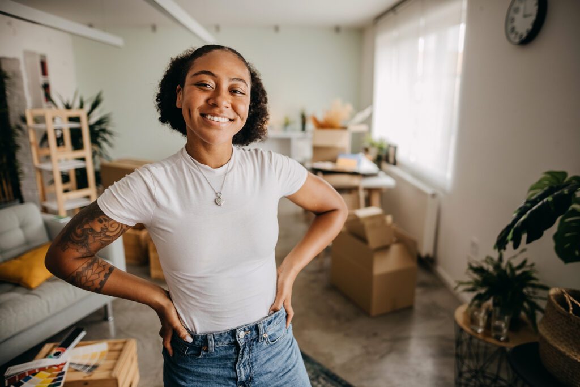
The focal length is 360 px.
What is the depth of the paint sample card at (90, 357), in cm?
172.5
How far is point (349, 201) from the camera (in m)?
3.613
